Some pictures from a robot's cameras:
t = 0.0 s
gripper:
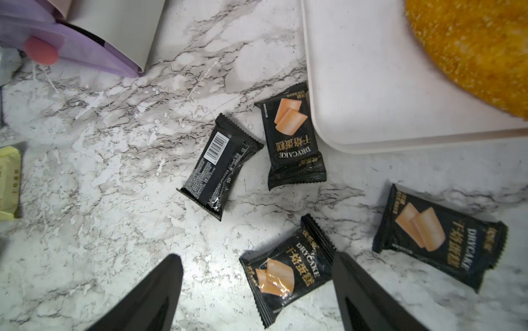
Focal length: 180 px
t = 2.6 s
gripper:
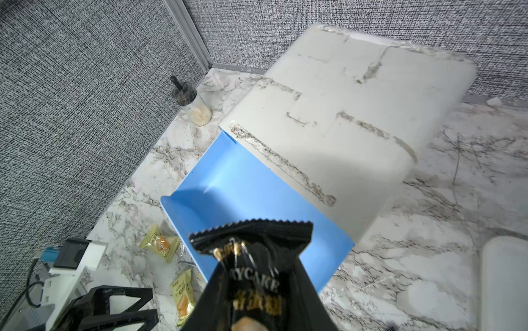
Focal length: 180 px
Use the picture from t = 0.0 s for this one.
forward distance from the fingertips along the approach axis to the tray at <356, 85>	124 millimetres
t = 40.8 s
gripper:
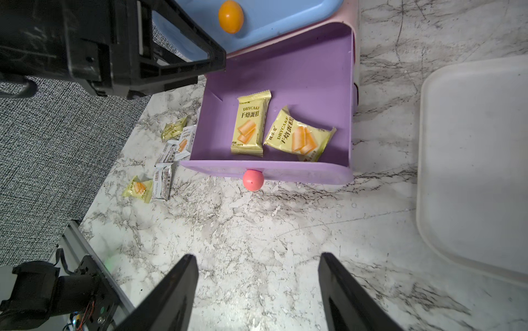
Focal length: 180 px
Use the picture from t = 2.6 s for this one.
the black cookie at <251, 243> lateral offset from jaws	left: 3 millimetres
